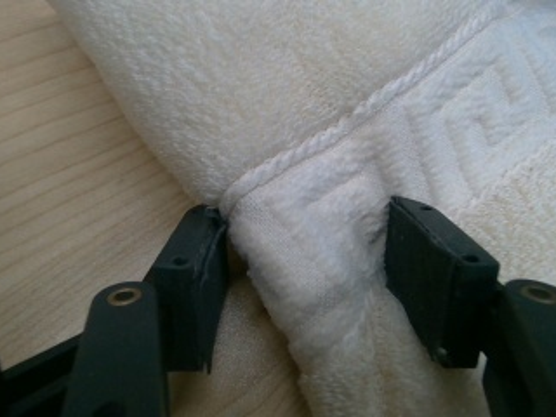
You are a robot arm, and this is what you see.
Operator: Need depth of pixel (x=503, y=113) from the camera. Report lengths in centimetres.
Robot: 11.7 cm
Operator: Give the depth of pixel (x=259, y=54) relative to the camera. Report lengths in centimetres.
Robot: 10.0 cm
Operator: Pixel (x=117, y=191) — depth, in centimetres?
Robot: 11.4 cm
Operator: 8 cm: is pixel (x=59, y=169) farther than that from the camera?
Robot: yep
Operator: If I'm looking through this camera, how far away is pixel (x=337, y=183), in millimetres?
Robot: 95 mm
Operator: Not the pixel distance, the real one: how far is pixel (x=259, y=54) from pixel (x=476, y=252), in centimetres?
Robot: 7.1 cm
